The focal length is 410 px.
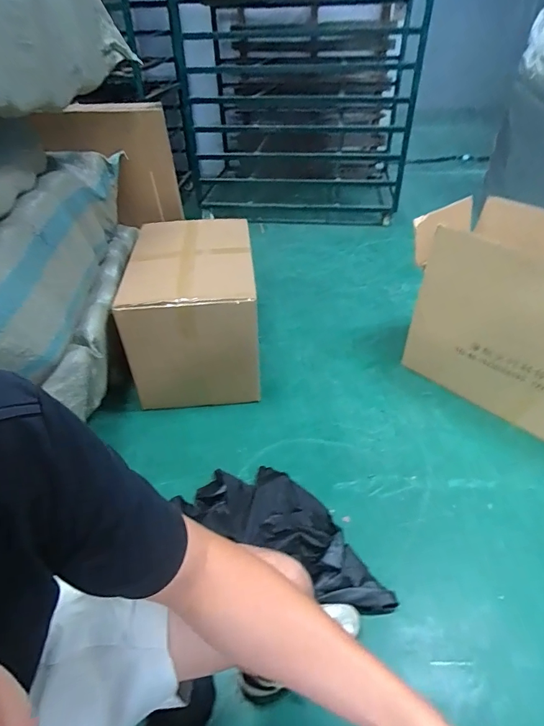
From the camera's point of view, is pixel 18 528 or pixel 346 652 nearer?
pixel 18 528

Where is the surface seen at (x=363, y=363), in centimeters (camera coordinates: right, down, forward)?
(34.1, 0.1, 153.5)

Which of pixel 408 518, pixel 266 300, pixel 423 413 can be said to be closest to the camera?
pixel 408 518

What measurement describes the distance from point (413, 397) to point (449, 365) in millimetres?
156

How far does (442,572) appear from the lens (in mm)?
954

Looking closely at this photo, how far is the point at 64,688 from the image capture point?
0.451m

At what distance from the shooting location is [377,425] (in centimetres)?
130.7

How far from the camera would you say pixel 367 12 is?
7.163 ft

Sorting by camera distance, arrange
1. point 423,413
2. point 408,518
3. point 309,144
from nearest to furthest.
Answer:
1. point 408,518
2. point 423,413
3. point 309,144

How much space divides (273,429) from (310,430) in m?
0.117

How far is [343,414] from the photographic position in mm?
1340

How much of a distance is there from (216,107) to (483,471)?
2.115 m

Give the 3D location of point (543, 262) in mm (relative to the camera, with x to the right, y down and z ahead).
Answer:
(734, -271, 1113)

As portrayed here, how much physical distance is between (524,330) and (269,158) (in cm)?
183.4

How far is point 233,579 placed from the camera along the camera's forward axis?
0.397 metres

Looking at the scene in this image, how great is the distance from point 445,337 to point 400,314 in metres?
0.443

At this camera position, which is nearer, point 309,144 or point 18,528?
point 18,528

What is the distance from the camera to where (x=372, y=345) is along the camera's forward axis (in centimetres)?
159.8

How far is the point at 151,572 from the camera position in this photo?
345 mm

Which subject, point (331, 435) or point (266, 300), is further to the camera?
point (266, 300)

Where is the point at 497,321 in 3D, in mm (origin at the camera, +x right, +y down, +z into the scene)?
(670, -123, 1226)

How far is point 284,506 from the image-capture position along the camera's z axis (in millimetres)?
1070

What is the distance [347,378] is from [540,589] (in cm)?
79.0
